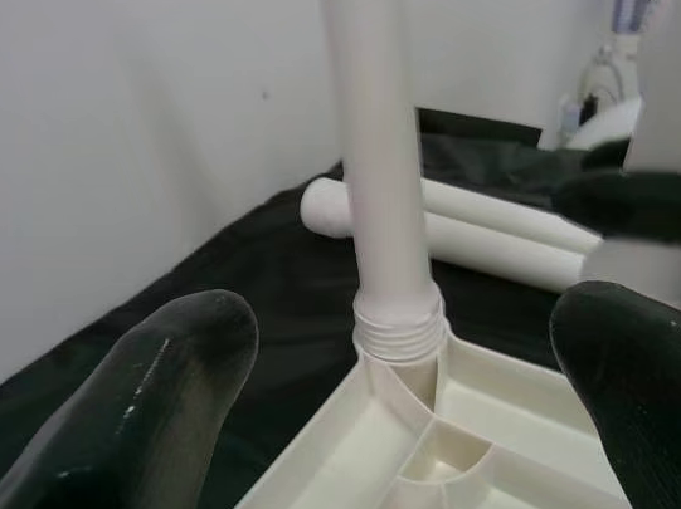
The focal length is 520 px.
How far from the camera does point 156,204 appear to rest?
0.41 meters

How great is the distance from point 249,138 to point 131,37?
0.458 feet

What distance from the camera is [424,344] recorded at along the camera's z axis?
254 millimetres

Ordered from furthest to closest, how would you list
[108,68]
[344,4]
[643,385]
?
[108,68] > [344,4] > [643,385]

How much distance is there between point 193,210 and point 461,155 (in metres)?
0.30

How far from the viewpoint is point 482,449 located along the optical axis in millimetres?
234

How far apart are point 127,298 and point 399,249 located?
9.88 inches

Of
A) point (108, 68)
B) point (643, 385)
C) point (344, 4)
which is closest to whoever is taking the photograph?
point (643, 385)

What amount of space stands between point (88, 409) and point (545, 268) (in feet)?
1.05

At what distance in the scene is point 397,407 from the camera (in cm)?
25.4

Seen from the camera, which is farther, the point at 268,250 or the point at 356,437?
the point at 268,250

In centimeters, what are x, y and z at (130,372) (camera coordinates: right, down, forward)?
(-2.7, 1.5, 6.6)

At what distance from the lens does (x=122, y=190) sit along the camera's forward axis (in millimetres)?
382

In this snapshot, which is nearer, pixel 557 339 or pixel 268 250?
pixel 557 339

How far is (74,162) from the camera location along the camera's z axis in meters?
0.35

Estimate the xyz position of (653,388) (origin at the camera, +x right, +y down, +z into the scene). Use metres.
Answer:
(0.045, 0.019, 0.070)

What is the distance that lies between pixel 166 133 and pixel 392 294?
0.25 metres

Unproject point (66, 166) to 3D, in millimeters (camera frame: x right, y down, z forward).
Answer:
(-181, -58, 345)

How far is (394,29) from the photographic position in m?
0.20

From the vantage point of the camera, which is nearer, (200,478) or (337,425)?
(200,478)

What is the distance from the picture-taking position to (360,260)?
0.24m

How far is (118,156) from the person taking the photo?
375 mm

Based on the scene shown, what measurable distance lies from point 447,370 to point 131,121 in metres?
0.28
